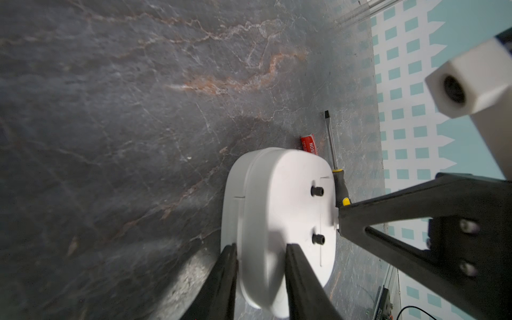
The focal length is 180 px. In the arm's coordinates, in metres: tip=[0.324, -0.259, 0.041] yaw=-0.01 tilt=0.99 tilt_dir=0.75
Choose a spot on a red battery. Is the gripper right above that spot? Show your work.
Red battery: at (308, 143)
Going straight down, the gripper lands at: (258, 256)
Gap right in the picture ≈ 0.093 m
Gap up in the picture ≈ 0.074 m
Picture right, in the arm's axes = (cos(yaw), sin(yaw)) = (cos(-0.01), sin(-0.01)) = (1.000, -0.010)
Picture up, in the arm's axes = (-sin(yaw), cos(yaw)) = (0.010, 1.000)
Move = gap right × picture right + gap up × picture up = 0.093 × (1.000, -0.010) + 0.074 × (0.010, 1.000) = (0.094, 0.073) m
New position = tip + move = (0.324, -0.259) + (0.094, 0.073) = (0.418, -0.186) m
Length of the move = √(0.094² + 0.073²) = 0.119 m
Lined up (within 0.02 m)? 0.119 ≥ 0.02, so no
